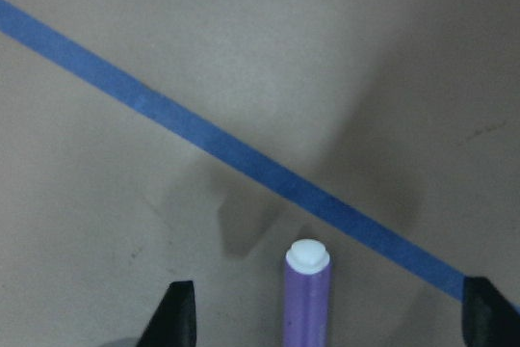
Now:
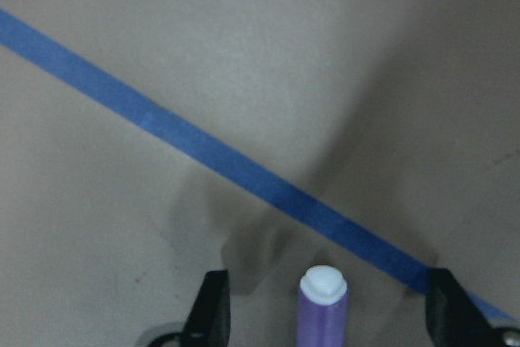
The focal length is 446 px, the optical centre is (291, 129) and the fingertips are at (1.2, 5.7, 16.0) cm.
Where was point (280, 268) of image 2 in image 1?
[269, 241]
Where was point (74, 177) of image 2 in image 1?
[73, 158]
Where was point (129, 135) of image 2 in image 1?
[123, 117]
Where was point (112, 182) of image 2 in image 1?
[108, 162]
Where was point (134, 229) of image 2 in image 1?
[129, 207]
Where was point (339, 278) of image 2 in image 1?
[322, 250]
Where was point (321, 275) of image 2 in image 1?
[305, 247]
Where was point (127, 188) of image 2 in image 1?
[123, 167]
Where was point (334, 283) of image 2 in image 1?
[318, 254]
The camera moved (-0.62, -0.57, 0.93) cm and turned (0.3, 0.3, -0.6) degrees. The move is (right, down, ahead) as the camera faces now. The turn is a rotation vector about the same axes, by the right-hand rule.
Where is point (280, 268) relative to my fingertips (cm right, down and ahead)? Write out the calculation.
Match in image 1: (269, 241)
Lens distortion: small
Corrected for the turn = (269, 241) rotated by (-0.3, -0.3, 0.6) degrees = (265, 243)
Disparity in y = 243 - 268 = -25 px
Pixels from centre = 243 - 129 = 114 px
Depth = (focal length · move down - pixels from centre · move ahead) / disparity = (446 · (-0.57) - 114 · 0.93) / (-25) = (-254.22 - 106.02) / (-25) = -360.24 / (-25) = 14.4 cm
Right of the camera = (x - centre x) · depth / focal length = (280 - 291) · 14.4 / 446 = -0.4 cm
Down from the camera = (y - centre y) · depth / focal length = (268 - 129) · 14.4 / 446 = 4.5 cm
From the fingertips = (right, down, depth) - fingertips = (-0.4, 4.5, 14.4) - (1.2, 5.7, 16.0) = (-1.6, -1.2, -1.6) cm
Is that point where the fingertips would close? maybe
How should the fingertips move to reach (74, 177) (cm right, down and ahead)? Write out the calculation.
Match in image 1: (73, 158)
Lens distortion: small
Corrected for the turn = (73, 158) rotated by (-0.3, -0.3, 0.6) degrees = (70, 158)
Disparity in y = 158 - 177 = -19 px
Pixels from centre = 158 - 129 = 29 px
Depth = (focal length · move down - pixels from centre · move ahead) / disparity = (446 · (-0.57) - 29 · 0.93) / (-19) = (-254.22 - 26.97) / (-19) = -281.19 / (-19) = 14.8 cm
Right of the camera = (x - centre x) · depth / focal length = (74 - 291) · 14.8 / 446 = -7.2 cm
Down from the camera = (y - centre y) · depth / focal length = (177 - 129) · 14.8 / 446 = 1.6 cm
From the fingertips = (right, down, depth) - fingertips = (-7.2, 1.6, 14.8) - (1.2, 5.7, 16.0) = (-8.4, -4.1, -1.2) cm
Is that point where the fingertips would close? no
